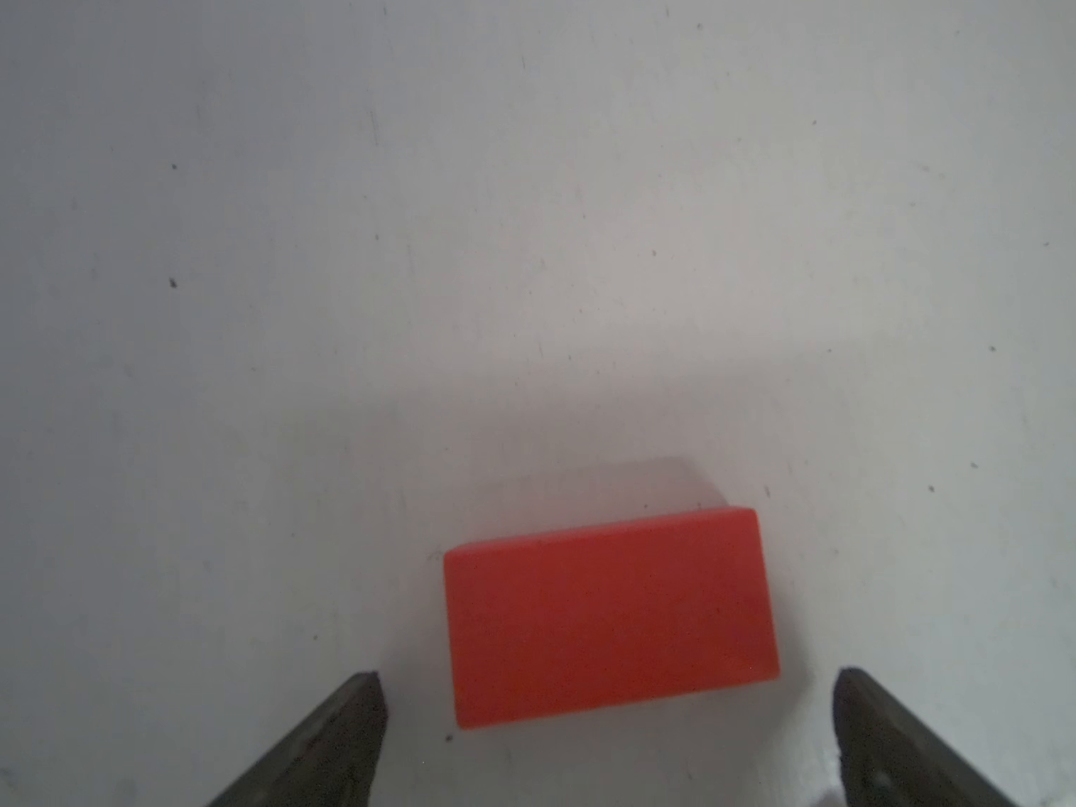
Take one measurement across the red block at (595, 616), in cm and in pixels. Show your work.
Real size ≈ 6.1 cm
Endpoints: (449, 638), (769, 592)
Size in pixels = √((769 − 449)² + (638 − 592)²) = 323 px
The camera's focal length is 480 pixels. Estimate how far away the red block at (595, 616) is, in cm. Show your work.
Depth = focal length × real size / size in pixels = 480 × 6.1 / 323 = 9.1 cm
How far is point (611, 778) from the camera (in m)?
0.097
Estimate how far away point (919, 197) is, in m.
0.118
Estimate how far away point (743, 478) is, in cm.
10.7
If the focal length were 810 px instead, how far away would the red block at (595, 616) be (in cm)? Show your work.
Depth = focal length × real size / size in pixels = 810 × 6.1 / 323 = 15.3 cm
